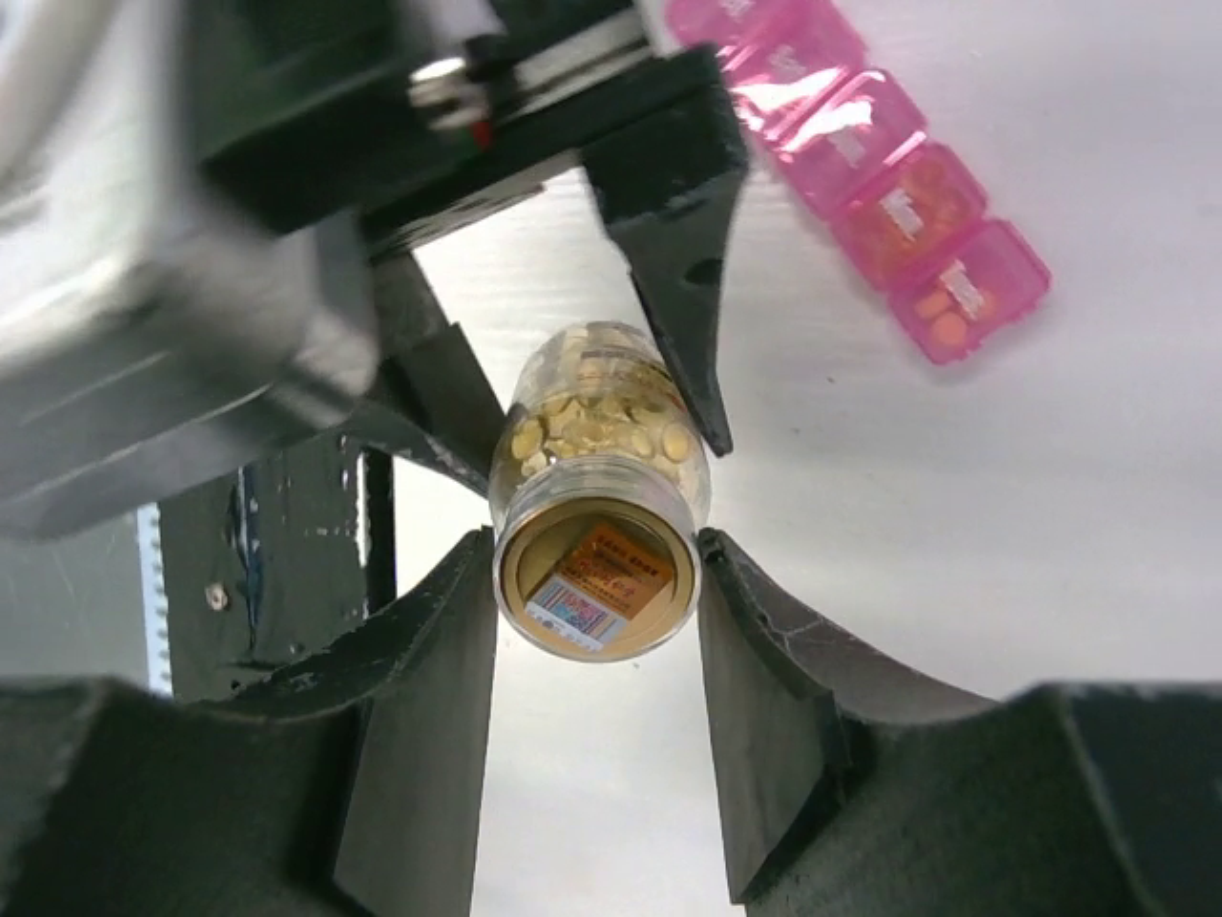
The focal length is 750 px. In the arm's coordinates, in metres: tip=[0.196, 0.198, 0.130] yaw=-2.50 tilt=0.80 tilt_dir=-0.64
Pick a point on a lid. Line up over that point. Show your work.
Lid: at (589, 585)
Where the gripper would land: (601, 545)
Offset right in the image ≈ 0.001 m
Offset up in the image ≈ -0.004 m
Image right, in the arm's axes = (cos(yaw), sin(yaw)) = (cos(-2.50), sin(-2.50)) = (-0.801, -0.598)
Image up, in the arm's axes = (-sin(yaw), cos(yaw)) = (0.598, -0.801)
Move = offset right * image right + offset up * image up = 0.001 * (-0.801, -0.598) + (-0.004) * (0.598, -0.801) = (-0.003, 0.003) m
New position = tip + move = (0.196, 0.198) + (-0.003, 0.003) = (0.193, 0.201) m
Distance to move = sqrt((-0.003)^2 + 0.003^2) = 0.004 m
Lined up already (within 0.02 m)? 0.004 < 0.02, so yes
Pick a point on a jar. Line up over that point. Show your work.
Jar: at (600, 488)
Where the gripper would land: (601, 545)
Offset right in the image ≈ 0.004 m
Offset up in the image ≈ 0.015 m
Image right, in the arm's axes = (cos(yaw), sin(yaw)) = (cos(-2.50), sin(-2.50)) = (-0.801, -0.598)
Image up, in the arm's axes = (-sin(yaw), cos(yaw)) = (0.598, -0.801)
Move = offset right * image right + offset up * image up = 0.004 * (-0.801, -0.598) + 0.015 * (0.598, -0.801) = (0.006, -0.014) m
New position = tip + move = (0.196, 0.198) + (0.006, -0.014) = (0.202, 0.184) m
Distance to move = sqrt(0.006^2 + (-0.014)^2) = 0.015 m
Lined up already (within 0.02 m)? 0.015 < 0.02, so yes
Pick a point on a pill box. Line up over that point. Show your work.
Pill box: at (900, 190)
Where the gripper would land: (601, 545)
Offset right in the image ≈ 0.061 m
Offset up in the image ≈ 0.087 m
Image right, in the arm's axes = (cos(yaw), sin(yaw)) = (cos(-2.50), sin(-2.50)) = (-0.801, -0.598)
Image up, in the arm's axes = (-sin(yaw), cos(yaw)) = (0.598, -0.801)
Move = offset right * image right + offset up * image up = 0.061 * (-0.801, -0.598) + 0.087 * (0.598, -0.801) = (0.003, -0.106) m
New position = tip + move = (0.196, 0.198) + (0.003, -0.106) = (0.199, 0.092) m
Distance to move = sqrt(0.003^2 + (-0.106)^2) = 0.106 m
Lined up already (within 0.02 m)? 0.106 >= 0.02, so no
